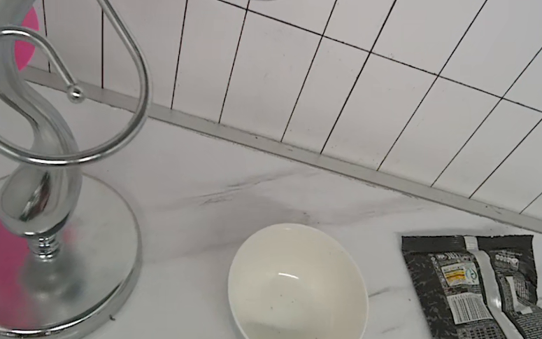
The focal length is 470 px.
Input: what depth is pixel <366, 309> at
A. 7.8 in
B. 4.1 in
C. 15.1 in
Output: C. 15.1 in
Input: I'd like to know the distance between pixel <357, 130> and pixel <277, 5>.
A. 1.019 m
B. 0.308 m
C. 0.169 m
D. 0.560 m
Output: C. 0.169 m
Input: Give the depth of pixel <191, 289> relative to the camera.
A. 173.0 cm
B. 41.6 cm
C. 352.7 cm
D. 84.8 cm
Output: B. 41.6 cm
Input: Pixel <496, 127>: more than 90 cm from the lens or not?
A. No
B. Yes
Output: A. No
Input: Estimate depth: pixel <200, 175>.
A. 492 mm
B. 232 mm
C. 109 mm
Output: A. 492 mm
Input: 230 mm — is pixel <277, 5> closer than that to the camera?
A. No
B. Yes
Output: A. No
